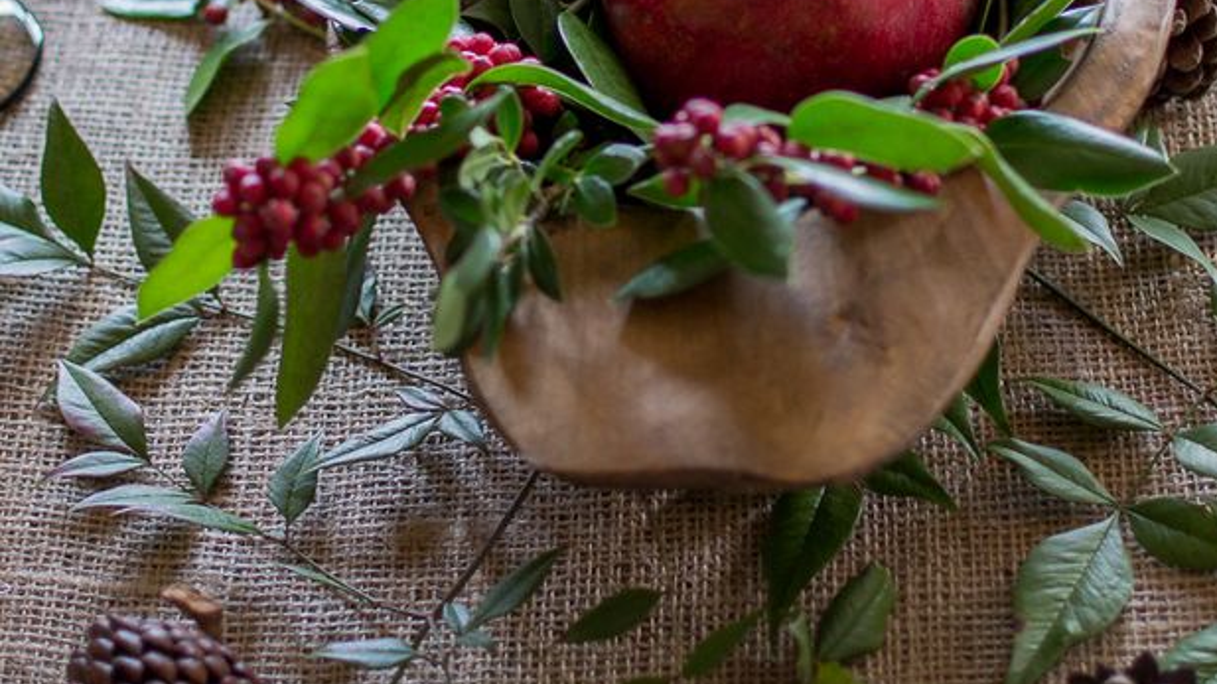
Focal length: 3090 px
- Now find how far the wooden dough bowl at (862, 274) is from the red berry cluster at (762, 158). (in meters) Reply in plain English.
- The real-world distance between the red berry cluster at (762, 158) and the wooden dough bowl at (862, 274) is approximately 0.037 m.
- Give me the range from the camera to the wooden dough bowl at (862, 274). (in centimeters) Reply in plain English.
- In camera coordinates, the wooden dough bowl at (862, 274) has a depth of 72.0 cm.
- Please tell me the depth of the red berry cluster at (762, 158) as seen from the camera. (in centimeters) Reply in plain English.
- In this image, the depth of the red berry cluster at (762, 158) is roughly 71.2 cm.
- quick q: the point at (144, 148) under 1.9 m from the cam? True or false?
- True
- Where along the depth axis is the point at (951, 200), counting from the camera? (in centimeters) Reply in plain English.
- The distance between the lens and the point at (951, 200) is 72.9 cm.
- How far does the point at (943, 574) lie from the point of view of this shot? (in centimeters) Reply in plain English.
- Measured from the camera, the point at (943, 574) is 79.8 cm away.
